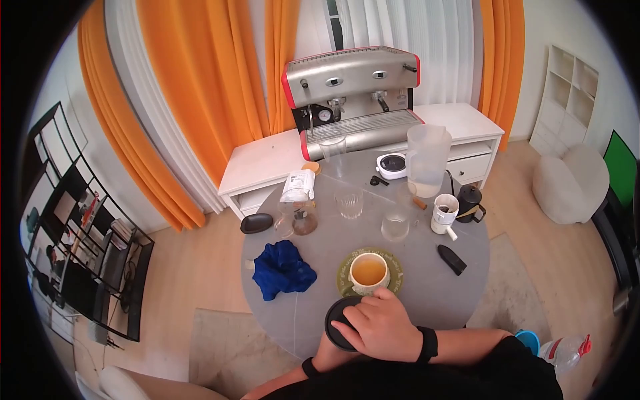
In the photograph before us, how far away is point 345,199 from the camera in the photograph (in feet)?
2.150

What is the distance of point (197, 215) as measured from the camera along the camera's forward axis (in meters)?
1.541

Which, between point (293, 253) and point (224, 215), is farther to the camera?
point (224, 215)

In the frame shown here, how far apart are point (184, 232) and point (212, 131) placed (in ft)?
3.512

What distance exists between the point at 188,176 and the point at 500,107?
8.183 ft

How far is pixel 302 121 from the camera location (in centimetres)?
95.9

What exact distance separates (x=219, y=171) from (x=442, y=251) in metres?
1.342

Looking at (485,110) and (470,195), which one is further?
(485,110)

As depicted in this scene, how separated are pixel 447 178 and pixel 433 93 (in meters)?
0.956

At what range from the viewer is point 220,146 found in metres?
1.101

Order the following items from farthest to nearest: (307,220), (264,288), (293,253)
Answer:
(307,220) → (293,253) → (264,288)

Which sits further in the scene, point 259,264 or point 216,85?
point 216,85

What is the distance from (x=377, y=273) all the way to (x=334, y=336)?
21.7cm

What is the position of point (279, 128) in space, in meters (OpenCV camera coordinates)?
(-0.374, -0.505, 1.261)

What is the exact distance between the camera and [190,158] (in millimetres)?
1134

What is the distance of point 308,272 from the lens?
52.7cm

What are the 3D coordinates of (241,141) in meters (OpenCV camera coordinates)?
(-0.627, -0.424, 1.219)

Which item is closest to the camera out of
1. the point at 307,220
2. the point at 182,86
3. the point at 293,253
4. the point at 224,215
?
the point at 293,253

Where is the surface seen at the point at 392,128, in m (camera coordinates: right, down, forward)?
(0.265, -0.365, 0.906)

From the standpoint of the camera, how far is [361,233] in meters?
0.593

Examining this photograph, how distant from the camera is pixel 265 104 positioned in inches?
43.96

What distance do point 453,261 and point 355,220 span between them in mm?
308

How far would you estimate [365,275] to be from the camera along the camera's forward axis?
464mm
